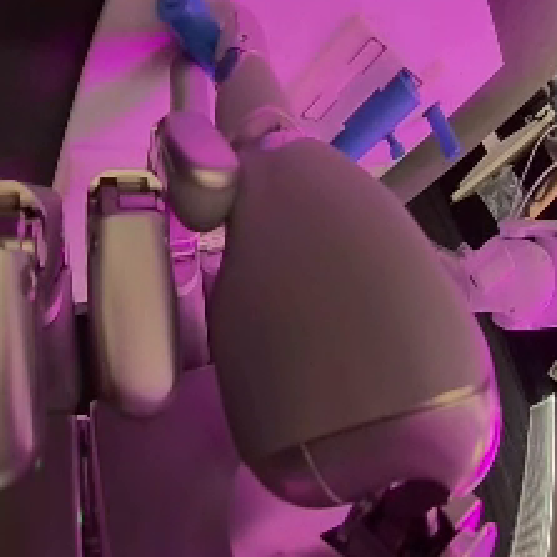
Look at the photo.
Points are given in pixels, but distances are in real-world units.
From the point at (475,78) to the point at (46,121) it is 37.2 cm.
In camera coordinates, the point at (475,78) has a depth of 29.0 cm.
The point at (428,36) appears at a camera distance of 18.3 cm.
The point at (101,146) sits 13.8 cm from the camera.
From the viewpoint of this photo, the point at (61,123) is 11.7 cm away.
The point at (480,218) has a depth from the camera of 231.1 cm.
Looking through the camera, the point at (76,161) is about 13.7 cm away.
